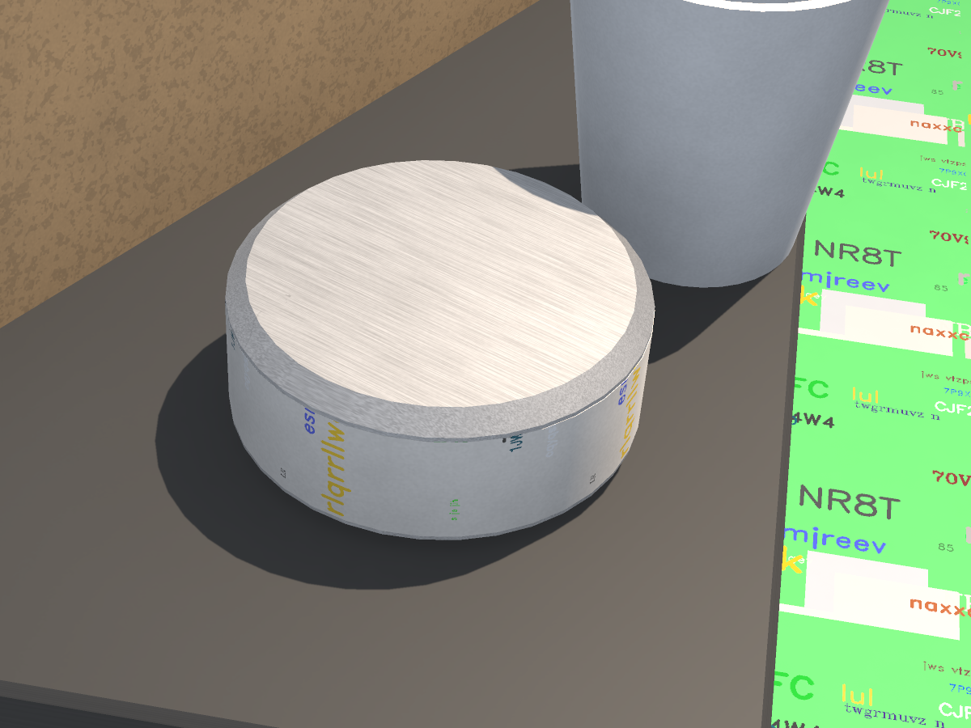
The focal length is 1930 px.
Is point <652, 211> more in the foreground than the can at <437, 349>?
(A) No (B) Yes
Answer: A
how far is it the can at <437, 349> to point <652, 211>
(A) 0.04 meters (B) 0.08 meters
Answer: B
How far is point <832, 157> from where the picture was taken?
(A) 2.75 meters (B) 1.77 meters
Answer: B
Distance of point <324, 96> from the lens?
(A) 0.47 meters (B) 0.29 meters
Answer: A
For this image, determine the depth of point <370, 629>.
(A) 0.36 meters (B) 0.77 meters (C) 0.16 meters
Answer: A
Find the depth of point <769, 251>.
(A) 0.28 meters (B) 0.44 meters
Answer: B
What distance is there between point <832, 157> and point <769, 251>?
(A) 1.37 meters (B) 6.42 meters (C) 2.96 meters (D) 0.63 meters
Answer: A
